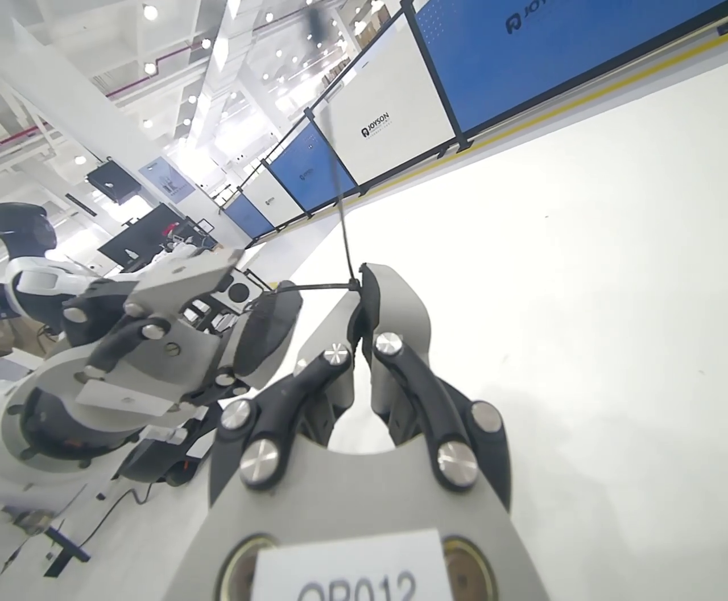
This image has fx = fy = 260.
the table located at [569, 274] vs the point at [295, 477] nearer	the point at [295, 477]
